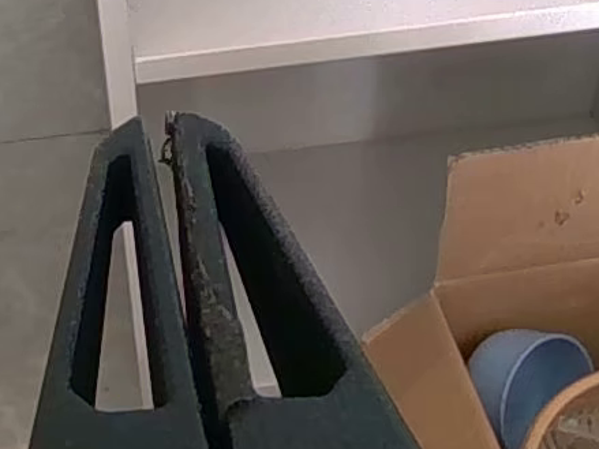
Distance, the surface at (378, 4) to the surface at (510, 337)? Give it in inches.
Around 12 inches.
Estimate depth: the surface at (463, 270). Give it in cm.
Approximately 74 centimeters.
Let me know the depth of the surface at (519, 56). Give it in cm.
Roughly 106 centimeters.
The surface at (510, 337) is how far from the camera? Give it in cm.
The camera is 75 centimeters from the surface at (510, 337).
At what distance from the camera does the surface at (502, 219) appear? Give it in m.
The depth is 0.71 meters.
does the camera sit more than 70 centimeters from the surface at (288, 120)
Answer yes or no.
Yes
